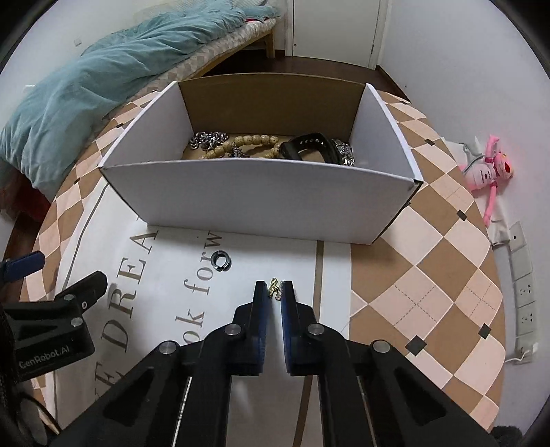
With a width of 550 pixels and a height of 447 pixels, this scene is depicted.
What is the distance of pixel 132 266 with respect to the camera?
0.443 ft

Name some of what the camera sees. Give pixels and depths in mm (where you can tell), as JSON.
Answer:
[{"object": "beaded bracelet", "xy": [248, 142]}, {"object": "checkered cover", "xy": [429, 275], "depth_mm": 129}, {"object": "sparkly bracelet", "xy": [345, 153]}, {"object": "silver chain", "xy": [208, 139]}, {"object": "black watch", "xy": [309, 146], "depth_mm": 183}, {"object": "pink plush toy", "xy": [487, 169]}]

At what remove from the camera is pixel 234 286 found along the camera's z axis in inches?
5.12

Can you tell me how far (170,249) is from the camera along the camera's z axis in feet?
0.466

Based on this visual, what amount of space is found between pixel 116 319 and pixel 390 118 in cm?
23.5

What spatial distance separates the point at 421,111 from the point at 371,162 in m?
1.341

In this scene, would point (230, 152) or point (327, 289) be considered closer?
point (327, 289)

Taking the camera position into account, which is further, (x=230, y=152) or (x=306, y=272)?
(x=230, y=152)

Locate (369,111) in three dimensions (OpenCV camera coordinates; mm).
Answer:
(75, -96, 134)

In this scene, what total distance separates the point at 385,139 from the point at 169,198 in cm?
14.0

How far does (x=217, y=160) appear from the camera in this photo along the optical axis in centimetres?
8.5

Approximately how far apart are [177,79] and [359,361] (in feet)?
2.107

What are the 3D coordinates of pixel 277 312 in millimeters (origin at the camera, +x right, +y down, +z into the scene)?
(3, 48, 123)

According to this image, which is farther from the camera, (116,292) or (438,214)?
(438,214)

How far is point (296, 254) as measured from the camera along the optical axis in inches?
5.51

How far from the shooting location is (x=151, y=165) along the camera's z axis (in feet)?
0.289

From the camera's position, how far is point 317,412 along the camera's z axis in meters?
0.091

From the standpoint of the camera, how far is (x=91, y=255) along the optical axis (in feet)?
0.454
